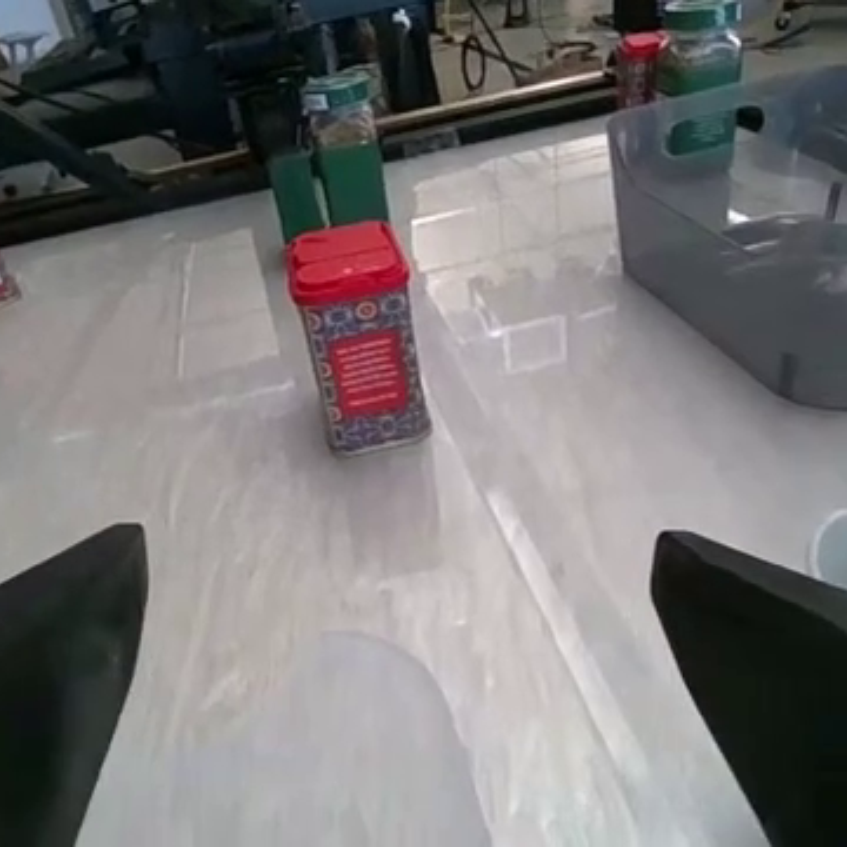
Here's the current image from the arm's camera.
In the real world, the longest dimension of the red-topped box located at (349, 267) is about 10.4cm.
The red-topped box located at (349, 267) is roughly 4.3cm across.
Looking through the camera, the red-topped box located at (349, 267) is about 32.4cm away.
